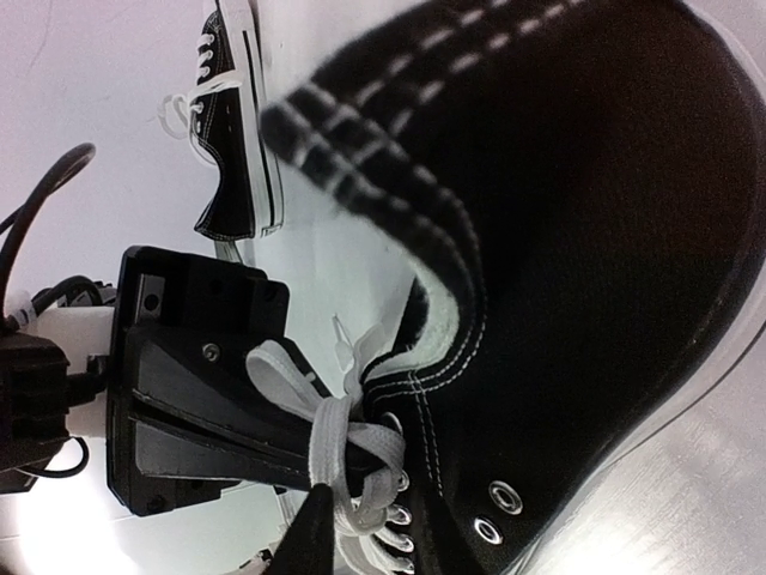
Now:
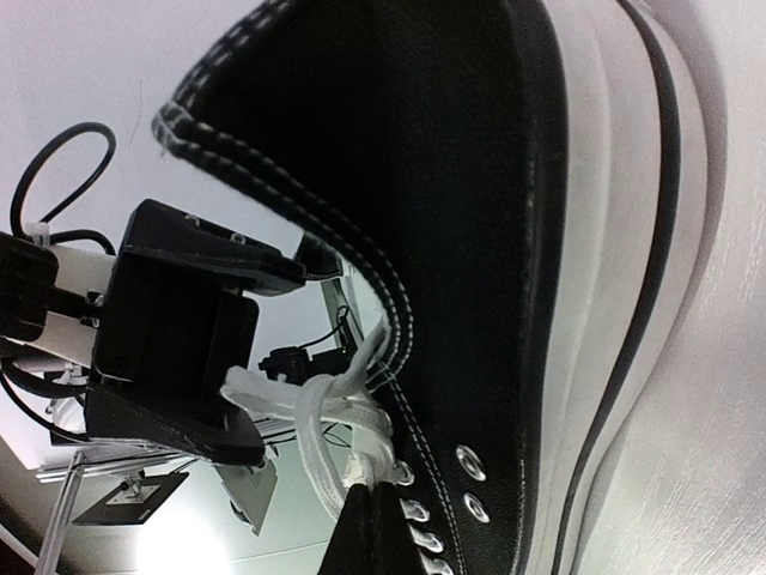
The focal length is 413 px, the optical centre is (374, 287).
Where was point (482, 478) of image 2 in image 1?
[516, 513]
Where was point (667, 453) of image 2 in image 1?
[662, 481]
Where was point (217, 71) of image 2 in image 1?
[460, 79]
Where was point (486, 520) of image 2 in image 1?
[496, 542]
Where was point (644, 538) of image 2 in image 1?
[622, 543]
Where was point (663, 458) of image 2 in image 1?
[657, 484]
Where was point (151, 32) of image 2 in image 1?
out of view
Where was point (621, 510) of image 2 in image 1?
[600, 519]
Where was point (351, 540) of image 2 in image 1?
on the gripper
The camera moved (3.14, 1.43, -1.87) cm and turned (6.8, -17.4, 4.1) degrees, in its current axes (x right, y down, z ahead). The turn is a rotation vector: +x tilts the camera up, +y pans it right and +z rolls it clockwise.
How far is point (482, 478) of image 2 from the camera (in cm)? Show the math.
Match in image 1: (516, 513)
Lens distortion: too large to triangulate
Estimated depth ~ 7.4 cm
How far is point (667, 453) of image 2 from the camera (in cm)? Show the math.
Match in image 1: (662, 481)
Lens distortion: too large to triangulate
Estimated depth ~ 6.2 cm
